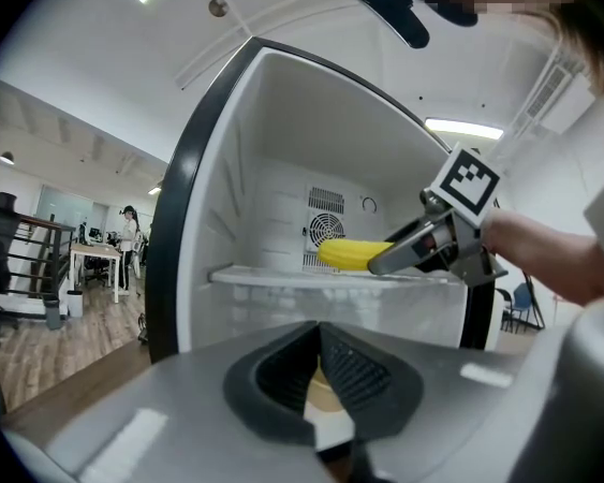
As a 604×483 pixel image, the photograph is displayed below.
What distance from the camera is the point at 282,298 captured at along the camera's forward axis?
312mm

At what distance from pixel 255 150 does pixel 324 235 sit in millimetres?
216

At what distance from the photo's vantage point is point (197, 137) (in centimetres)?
9.3

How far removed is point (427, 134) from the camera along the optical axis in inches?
7.82

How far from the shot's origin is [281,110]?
20.3cm

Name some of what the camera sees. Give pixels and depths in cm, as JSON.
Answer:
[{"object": "corn", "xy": [353, 254], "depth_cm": 22.7}]

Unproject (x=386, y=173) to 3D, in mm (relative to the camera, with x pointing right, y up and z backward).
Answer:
(191, 157, -325)

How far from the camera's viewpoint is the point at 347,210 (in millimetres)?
378

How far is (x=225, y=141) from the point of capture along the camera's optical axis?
0.347 feet

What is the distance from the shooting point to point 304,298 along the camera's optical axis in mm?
326

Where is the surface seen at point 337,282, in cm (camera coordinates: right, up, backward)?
(3.5, -4.2, -15.7)

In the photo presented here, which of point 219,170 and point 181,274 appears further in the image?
point 219,170

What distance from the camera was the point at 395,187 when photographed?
14.36 inches

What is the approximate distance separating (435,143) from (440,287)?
0.889 ft

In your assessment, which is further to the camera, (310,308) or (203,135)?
(310,308)

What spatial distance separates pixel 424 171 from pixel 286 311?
1.368ft

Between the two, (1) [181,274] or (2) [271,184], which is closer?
(1) [181,274]

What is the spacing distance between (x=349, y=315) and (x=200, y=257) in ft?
1.151
